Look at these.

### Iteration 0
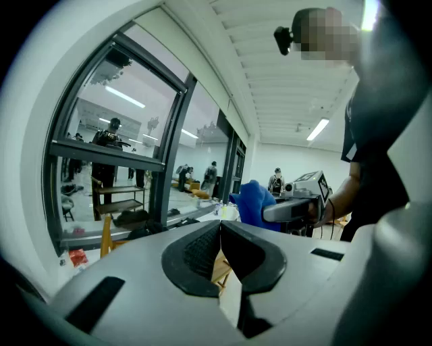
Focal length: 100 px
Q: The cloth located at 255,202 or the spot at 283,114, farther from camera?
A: spot at 283,114
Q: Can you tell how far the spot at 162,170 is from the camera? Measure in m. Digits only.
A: 0.86
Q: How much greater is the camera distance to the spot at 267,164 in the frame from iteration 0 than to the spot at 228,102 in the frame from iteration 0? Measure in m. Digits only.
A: 1.74

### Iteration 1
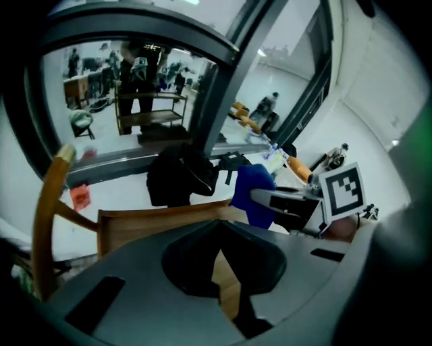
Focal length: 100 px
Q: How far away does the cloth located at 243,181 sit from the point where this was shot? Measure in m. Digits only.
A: 0.21
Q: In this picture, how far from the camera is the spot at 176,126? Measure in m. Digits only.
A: 0.67

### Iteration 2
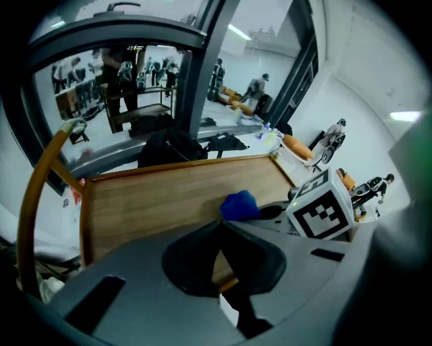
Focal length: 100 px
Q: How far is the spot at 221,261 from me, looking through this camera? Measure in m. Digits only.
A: 0.17
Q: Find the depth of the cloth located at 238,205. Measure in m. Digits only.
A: 0.20
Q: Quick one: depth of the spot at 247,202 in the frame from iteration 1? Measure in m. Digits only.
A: 0.21
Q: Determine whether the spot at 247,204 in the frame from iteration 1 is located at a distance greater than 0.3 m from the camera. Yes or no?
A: no
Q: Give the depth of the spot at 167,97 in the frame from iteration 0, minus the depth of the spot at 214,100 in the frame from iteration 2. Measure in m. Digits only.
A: -2.80
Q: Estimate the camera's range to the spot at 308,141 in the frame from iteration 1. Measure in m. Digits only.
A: 2.05
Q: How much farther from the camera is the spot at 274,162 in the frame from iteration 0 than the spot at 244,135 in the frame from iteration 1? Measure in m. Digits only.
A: 1.86
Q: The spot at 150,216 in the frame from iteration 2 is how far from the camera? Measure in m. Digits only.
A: 0.17
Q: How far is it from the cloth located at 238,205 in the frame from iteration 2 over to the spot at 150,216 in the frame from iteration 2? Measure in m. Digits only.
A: 0.18
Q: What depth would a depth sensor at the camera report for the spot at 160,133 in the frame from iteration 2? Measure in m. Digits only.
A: 0.50
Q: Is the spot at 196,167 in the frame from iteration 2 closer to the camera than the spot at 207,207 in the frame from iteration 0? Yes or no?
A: yes
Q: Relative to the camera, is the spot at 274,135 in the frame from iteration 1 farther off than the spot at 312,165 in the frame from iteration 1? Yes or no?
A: no
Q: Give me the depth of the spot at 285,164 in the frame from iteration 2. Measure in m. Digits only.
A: 1.68
